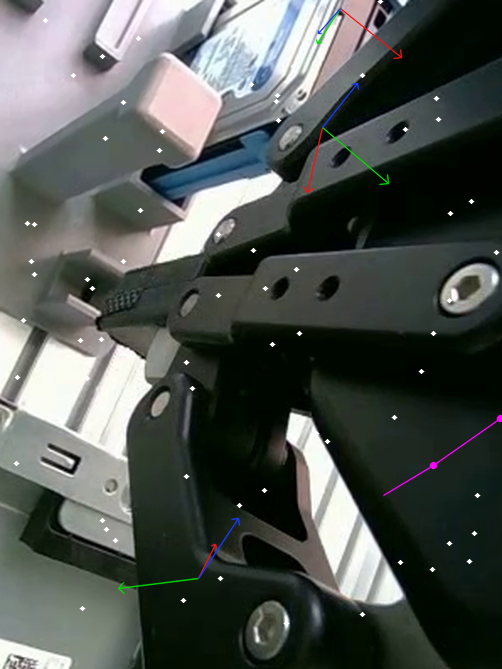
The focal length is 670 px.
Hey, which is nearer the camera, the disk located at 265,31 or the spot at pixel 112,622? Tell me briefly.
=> The spot at pixel 112,622 is closer to the camera.
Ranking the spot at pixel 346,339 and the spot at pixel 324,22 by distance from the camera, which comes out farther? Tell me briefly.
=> The spot at pixel 324,22 is deeper.
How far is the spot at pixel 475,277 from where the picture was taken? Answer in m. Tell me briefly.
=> Estimated at 0.068 m.
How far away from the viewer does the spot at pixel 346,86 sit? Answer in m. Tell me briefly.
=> 0.113 m from the camera.
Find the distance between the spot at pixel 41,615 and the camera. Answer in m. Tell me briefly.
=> Its depth is about 0.187 m.
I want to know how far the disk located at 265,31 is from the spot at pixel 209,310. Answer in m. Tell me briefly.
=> The distance is about 0.229 m.
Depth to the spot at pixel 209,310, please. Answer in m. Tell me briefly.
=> 0.117 m from the camera.
